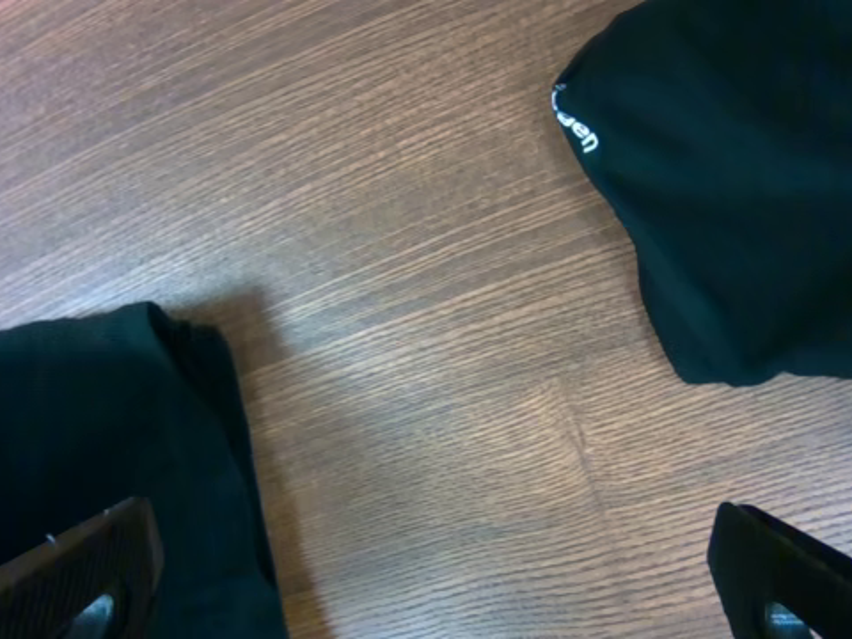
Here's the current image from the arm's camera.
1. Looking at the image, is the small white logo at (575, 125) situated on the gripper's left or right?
Measured against the claw, the small white logo at (575, 125) lies right.
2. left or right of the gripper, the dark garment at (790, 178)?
To grasp the dark garment at (790, 178), the jaws have to slide right.
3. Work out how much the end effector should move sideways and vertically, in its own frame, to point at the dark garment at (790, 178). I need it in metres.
To line the gripper up with the dark garment at (790, 178) in its own frame, it should move 0.116 metres right and 0.033 metres up.
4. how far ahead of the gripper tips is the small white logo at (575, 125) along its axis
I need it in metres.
Only counting the approach direction, the small white logo at (575, 125) is forward of the fingertip plane by 0.149 metres.
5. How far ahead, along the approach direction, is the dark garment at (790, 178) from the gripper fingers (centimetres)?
To be level with the dark garment at (790, 178), the gripper must still advance 12.6 centimetres.
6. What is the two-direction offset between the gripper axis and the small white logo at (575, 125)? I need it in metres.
To line the gripper up with the small white logo at (575, 125) in its own frame, it should move 0.046 metres right and 0.048 metres up.
